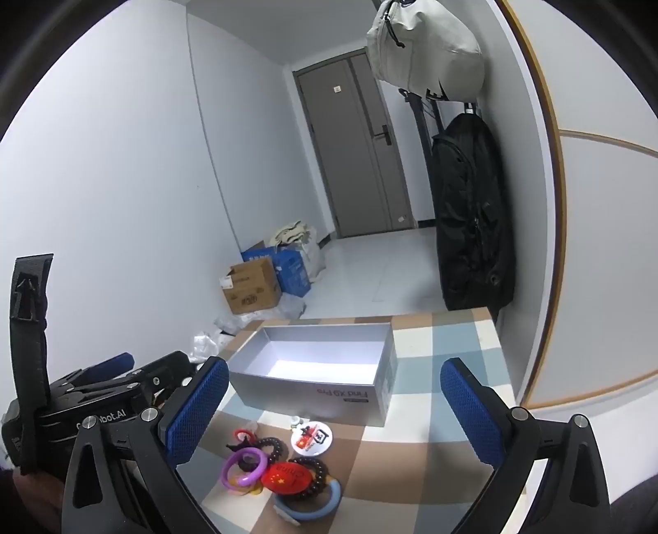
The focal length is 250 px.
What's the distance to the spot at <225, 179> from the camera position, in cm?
133.0 cm
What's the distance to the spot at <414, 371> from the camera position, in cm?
27.2 cm
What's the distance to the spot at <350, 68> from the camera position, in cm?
181.5 cm
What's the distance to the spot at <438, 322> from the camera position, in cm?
34.3 cm
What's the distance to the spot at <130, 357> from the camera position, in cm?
18.6 cm
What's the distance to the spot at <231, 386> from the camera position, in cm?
32.0 cm
